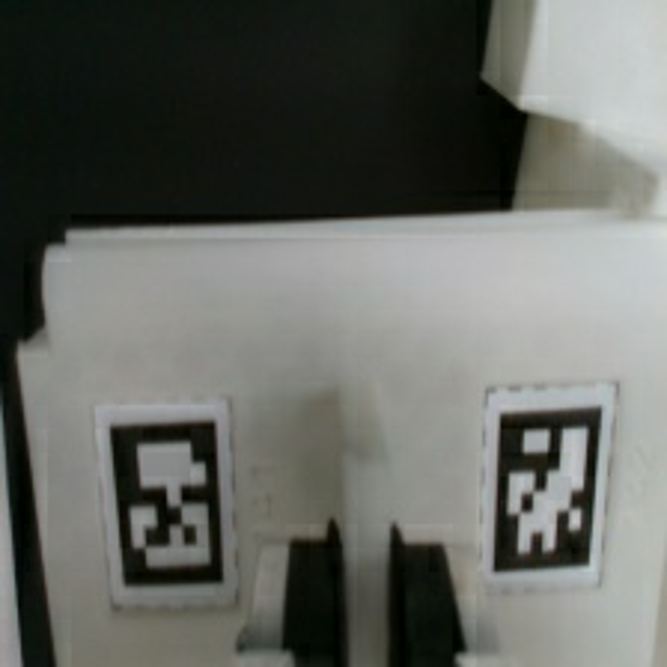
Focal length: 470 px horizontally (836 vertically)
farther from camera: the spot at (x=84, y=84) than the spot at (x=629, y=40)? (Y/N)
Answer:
Y
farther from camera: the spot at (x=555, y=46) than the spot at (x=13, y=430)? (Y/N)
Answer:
N
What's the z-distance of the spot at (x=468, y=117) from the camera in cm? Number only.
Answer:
13.9
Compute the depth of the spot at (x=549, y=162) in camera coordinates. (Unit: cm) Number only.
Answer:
12.5
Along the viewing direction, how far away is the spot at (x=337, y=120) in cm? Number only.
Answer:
13.9
